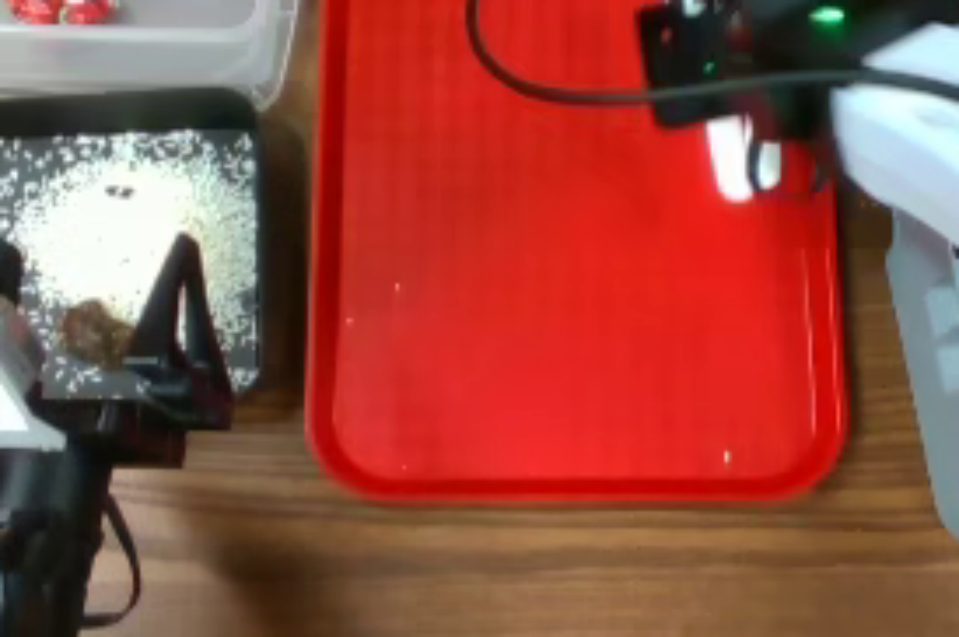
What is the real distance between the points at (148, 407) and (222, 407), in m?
0.034
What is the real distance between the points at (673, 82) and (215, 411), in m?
0.272
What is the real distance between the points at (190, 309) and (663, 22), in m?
0.265
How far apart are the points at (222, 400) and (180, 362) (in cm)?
4.1
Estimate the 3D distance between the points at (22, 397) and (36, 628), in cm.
10.8
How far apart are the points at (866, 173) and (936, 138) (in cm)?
5.5
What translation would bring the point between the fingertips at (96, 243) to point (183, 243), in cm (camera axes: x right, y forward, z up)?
4.6, -2.4, 0.1
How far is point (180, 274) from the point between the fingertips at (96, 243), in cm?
5.9
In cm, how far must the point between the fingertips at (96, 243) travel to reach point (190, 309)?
6.0
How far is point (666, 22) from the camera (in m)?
0.785
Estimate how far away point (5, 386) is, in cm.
69.0
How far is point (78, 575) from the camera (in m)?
0.684
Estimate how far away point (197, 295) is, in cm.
73.0
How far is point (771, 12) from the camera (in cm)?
66.3
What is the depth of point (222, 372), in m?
0.728
